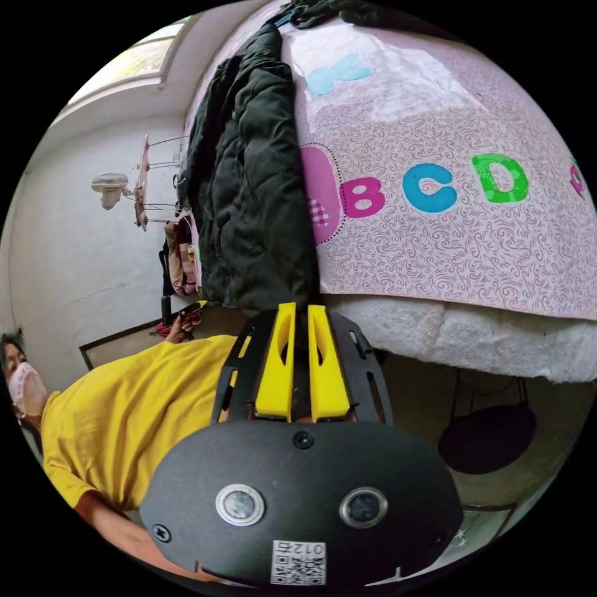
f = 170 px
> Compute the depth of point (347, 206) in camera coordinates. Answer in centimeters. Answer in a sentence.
Point (347, 206) sits 16.0 centimetres from the camera.
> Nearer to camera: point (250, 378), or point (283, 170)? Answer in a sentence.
Depth-wise, of point (250, 378) and point (283, 170), the nearer is point (250, 378).
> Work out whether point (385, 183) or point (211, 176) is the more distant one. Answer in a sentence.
Looking at point (385, 183) and point (211, 176), the one further back is point (211, 176).
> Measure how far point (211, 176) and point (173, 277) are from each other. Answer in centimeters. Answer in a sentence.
A string stretched from point (211, 176) to point (173, 277) would measure 102.3 centimetres.
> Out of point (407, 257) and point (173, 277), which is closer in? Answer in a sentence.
Of point (407, 257) and point (173, 277), the one in front from the camera's view is point (407, 257).
